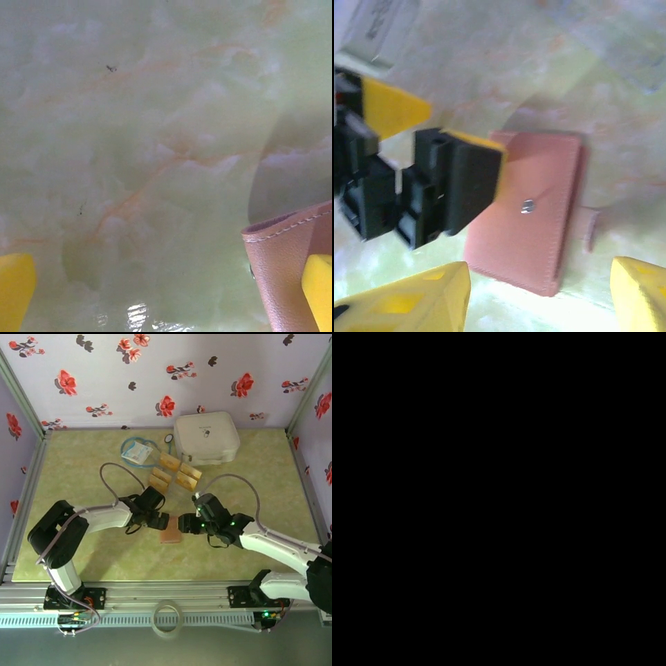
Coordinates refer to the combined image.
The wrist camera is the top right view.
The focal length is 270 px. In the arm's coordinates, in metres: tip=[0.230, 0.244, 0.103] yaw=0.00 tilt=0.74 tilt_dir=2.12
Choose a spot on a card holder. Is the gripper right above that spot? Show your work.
Card holder: at (543, 242)
Spot straight below the gripper: (600, 244)
Error right in the image ≈ -0.036 m
Error up in the image ≈ 0.002 m
Image right, in the arm's axes = (cos(yaw), sin(yaw)) = (cos(0.00), sin(0.00)) = (1.000, 0.000)
Image up, in the arm's axes = (-sin(yaw), cos(yaw)) = (0.000, 1.000)
Move = error right × image right + error up × image up = -0.036 × (1.000, 0.000) + 0.002 × (0.000, 1.000) = (-0.036, 0.002) m
New position = tip + move = (0.230, 0.244) + (-0.036, 0.002) = (0.194, 0.246) m
Distance to move = √((-0.036)² + 0.002²) = 0.036 m
Lined up (within 0.02 m)? 0.036 ≥ 0.02, so no
